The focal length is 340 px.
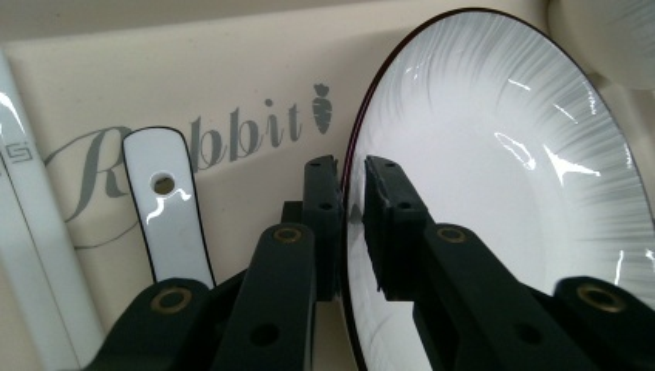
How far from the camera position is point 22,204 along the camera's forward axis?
0.087 metres

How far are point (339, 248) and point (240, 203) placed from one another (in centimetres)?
4.7

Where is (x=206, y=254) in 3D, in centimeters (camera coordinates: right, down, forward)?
(-3.8, 2.1, 10.5)

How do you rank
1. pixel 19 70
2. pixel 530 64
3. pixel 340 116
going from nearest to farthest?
pixel 19 70 < pixel 340 116 < pixel 530 64

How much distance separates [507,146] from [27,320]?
193 millimetres

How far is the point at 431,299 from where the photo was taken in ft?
0.235

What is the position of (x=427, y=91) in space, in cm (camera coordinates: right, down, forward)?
(4.2, -3.9, 14.0)

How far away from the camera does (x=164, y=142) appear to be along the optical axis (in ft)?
0.330

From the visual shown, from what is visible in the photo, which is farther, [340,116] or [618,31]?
[618,31]

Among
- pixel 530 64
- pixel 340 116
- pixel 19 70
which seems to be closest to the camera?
pixel 19 70

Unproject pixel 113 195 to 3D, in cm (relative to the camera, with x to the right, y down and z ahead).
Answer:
(-6.2, 0.3, 9.7)

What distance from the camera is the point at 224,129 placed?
4.49 inches

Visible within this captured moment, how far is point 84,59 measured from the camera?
99mm

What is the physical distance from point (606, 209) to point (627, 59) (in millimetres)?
80

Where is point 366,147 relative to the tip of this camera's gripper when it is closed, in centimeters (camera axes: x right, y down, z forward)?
(0.5, -2.1, 0.9)

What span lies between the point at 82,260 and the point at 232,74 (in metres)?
0.073

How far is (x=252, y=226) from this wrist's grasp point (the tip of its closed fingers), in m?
0.036

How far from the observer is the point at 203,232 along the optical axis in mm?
105

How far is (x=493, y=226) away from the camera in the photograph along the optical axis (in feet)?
0.513

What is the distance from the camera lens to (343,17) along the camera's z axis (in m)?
0.142

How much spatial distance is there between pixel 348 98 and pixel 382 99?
0.018 m

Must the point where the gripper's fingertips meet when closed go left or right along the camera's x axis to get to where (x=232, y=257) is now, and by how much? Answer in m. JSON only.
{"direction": "left", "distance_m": 0.041}

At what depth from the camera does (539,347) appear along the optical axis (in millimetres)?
47

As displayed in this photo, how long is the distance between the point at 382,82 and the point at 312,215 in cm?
6.6

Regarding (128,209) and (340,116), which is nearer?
(128,209)

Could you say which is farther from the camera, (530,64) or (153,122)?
(530,64)

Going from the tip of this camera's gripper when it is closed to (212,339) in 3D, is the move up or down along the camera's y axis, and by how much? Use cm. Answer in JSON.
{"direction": "down", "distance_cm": 2.1}
